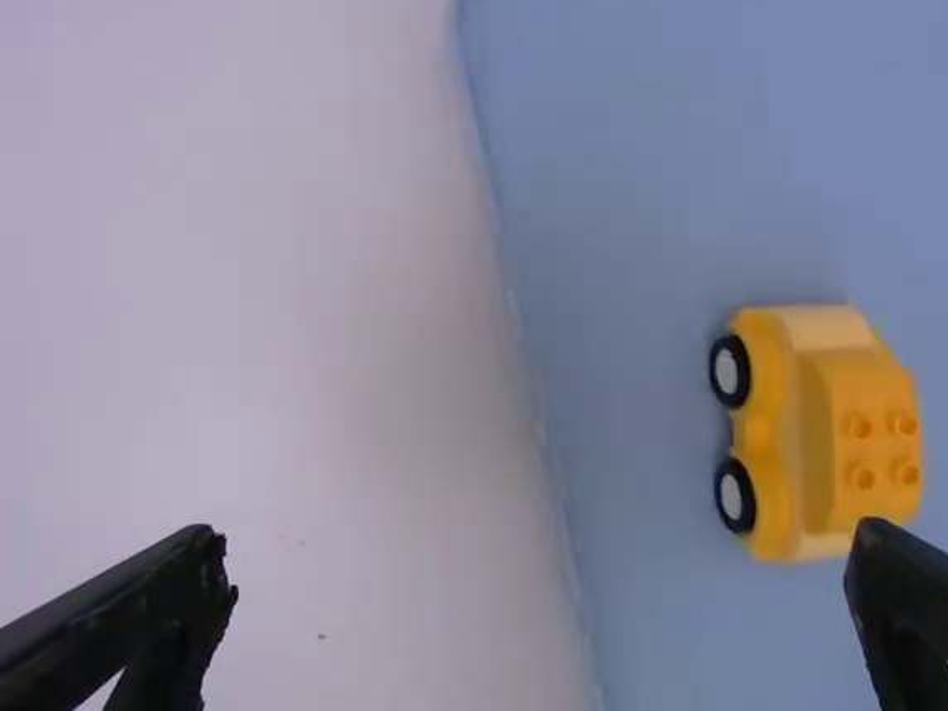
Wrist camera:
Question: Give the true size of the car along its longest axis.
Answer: Estimated 0.089 meters.

